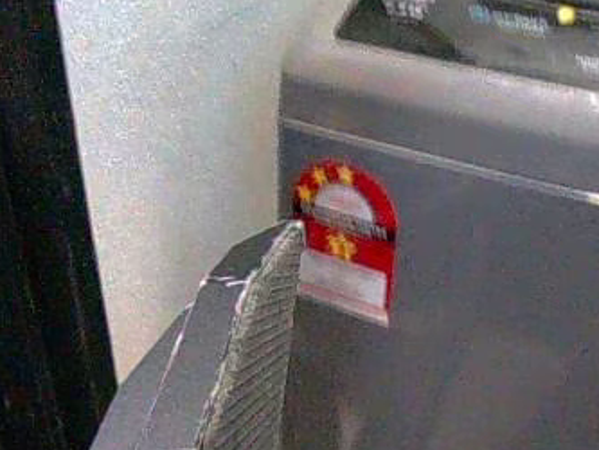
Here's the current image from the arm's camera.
Q: camera to the red sticker at (346, 234) distance pls
[1] 83 centimeters
[2] 22 centimeters
[3] 43 centimeters
A: 3
Q: the depth at pixel (398, 116)?
[1] 38 centimeters
[2] 65 centimeters
A: 1
Q: Say which is more distant from the camera: pixel (340, 9) or pixel (585, 112).
[1] pixel (340, 9)
[2] pixel (585, 112)
A: 1
Q: Is the camera more than 22 centimeters away from pixel (331, 308)?
[1] Yes
[2] No
A: 1
Q: Which one is more distant from the lens: pixel (4, 427) or pixel (304, 206)?
[1] pixel (4, 427)
[2] pixel (304, 206)
A: 1
Q: What's the length of the vector from pixel (304, 206) to the red sticker at (346, 234)?
[1] 6 centimeters
[2] 3 centimeters
A: 2
Q: Can you tell how far pixel (497, 44) is from the camera?
[1] 73 centimeters
[2] 39 centimeters
A: 2
Q: Distance from pixel (340, 9) to pixel (398, 116)?
[1] 8 centimeters
[2] 13 centimeters
[3] 5 centimeters
A: 1
